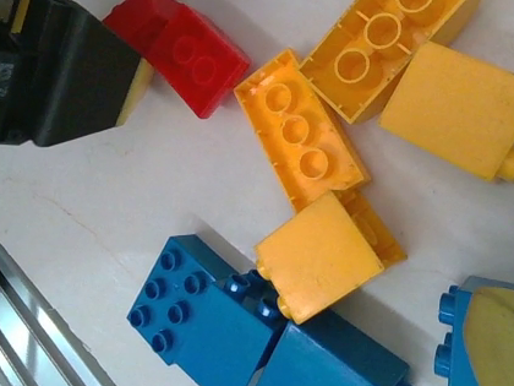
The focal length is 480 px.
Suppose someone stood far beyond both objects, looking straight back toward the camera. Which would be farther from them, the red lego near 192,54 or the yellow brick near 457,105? the yellow brick
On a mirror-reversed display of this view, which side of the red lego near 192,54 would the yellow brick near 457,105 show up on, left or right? left
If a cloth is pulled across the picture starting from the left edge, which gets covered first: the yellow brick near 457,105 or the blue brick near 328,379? the blue brick
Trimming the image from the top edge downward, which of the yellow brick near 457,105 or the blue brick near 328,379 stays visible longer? the blue brick
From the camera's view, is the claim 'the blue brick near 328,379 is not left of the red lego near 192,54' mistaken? no
